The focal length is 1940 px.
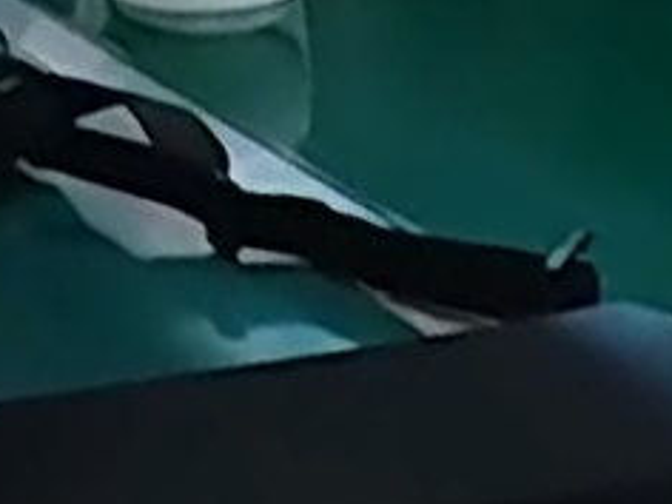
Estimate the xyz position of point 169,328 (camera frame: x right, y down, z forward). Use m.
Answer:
(-0.068, 0.031, 0.788)

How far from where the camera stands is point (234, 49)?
1.15m

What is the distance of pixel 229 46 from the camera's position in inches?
45.16

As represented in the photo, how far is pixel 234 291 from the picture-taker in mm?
780

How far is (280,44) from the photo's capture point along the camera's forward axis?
115.2 cm

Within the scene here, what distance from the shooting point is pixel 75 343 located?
2.559 feet

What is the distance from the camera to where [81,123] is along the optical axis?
86.4cm

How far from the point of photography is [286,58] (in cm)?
116.2

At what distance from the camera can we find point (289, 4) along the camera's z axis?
3.741 ft

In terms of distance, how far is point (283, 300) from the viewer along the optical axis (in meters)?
0.78
